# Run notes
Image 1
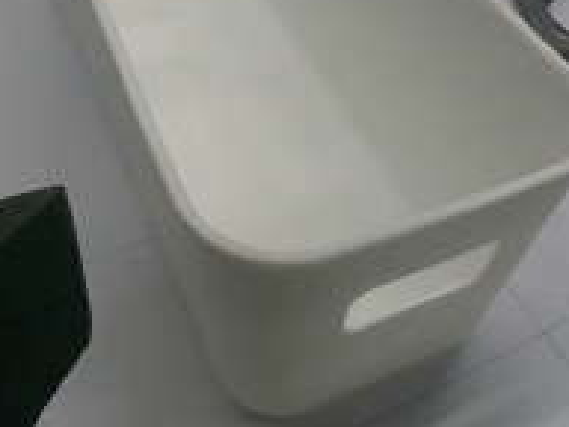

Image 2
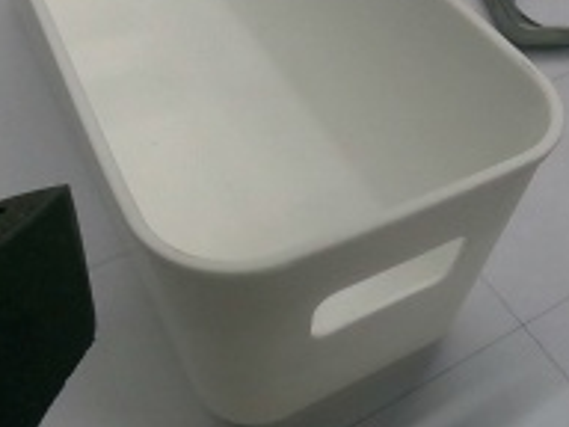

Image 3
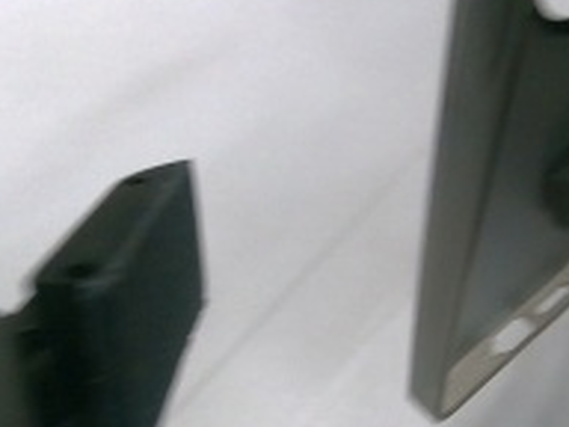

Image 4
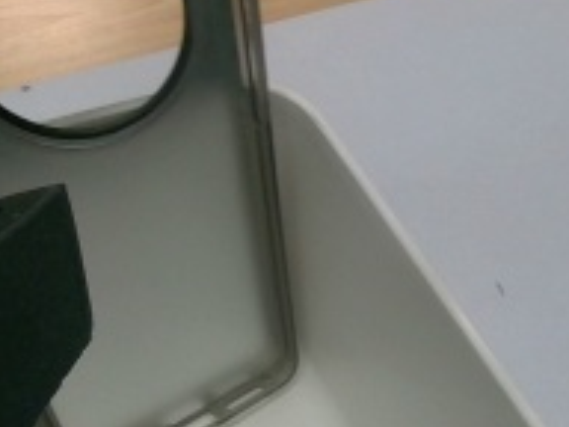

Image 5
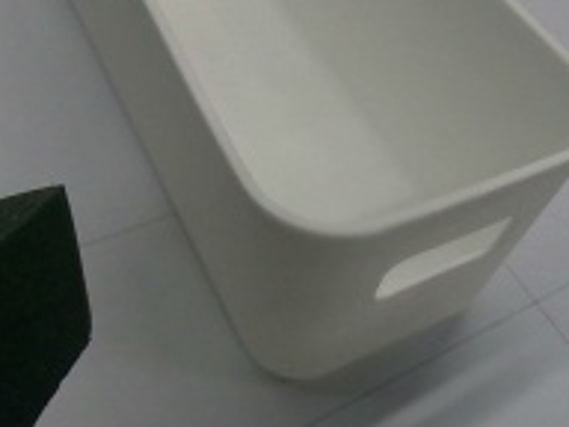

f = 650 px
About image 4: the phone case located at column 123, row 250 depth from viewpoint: 17.5 centimeters
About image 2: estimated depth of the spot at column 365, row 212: 24.0 centimeters
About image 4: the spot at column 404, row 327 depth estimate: 16.4 centimeters
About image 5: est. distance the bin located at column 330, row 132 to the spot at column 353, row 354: 11.0 centimeters
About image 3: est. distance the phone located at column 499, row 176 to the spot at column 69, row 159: 19.6 centimeters
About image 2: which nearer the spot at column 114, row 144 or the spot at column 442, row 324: the spot at column 442, row 324
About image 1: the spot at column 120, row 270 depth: 22.5 centimeters
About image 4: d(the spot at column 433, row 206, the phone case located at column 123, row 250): 15.7 centimeters
